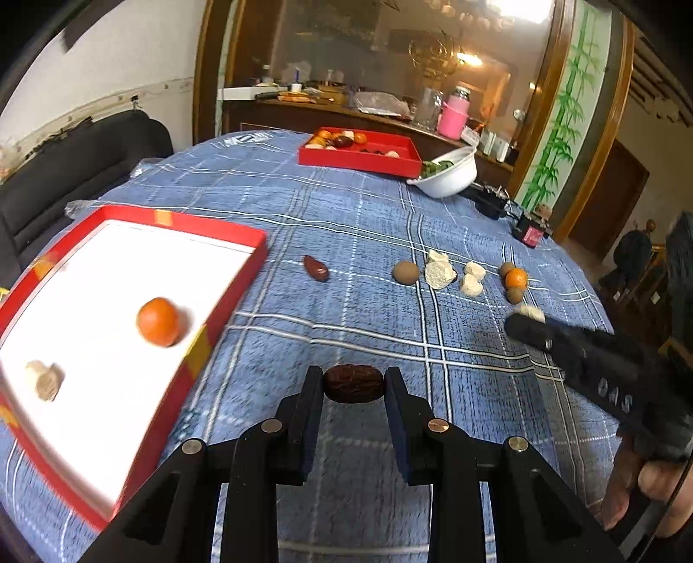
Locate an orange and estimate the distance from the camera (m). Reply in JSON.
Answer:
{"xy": [516, 278], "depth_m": 0.274}

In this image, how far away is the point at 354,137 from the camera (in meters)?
0.56

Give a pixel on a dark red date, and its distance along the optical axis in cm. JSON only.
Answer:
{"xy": [354, 384], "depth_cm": 11.2}

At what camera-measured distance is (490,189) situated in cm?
43.1

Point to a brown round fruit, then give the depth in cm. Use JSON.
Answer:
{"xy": [406, 272], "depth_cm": 24.7}

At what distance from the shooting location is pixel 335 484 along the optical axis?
12.5 cm

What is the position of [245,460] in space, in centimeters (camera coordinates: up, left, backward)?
(-4.4, 2.9, -6.4)

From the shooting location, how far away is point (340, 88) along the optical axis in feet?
2.54

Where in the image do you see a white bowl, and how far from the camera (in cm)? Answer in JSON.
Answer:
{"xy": [448, 173], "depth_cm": 36.9}

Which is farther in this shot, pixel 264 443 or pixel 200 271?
pixel 200 271

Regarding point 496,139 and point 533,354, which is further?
point 496,139

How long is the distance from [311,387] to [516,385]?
18.8cm

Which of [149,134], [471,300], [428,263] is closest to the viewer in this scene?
[471,300]

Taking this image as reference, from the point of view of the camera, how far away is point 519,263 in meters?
0.34

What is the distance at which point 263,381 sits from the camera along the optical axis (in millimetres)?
161

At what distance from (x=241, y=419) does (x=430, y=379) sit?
13.3 centimetres

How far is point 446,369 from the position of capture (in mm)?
195

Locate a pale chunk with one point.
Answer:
(44,380)

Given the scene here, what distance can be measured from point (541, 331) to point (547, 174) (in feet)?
3.18

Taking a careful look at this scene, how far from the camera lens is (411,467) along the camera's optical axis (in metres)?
0.07

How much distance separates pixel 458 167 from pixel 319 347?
364 millimetres

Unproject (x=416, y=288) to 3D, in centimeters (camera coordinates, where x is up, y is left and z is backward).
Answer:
(1.8, -6.8, -25.6)
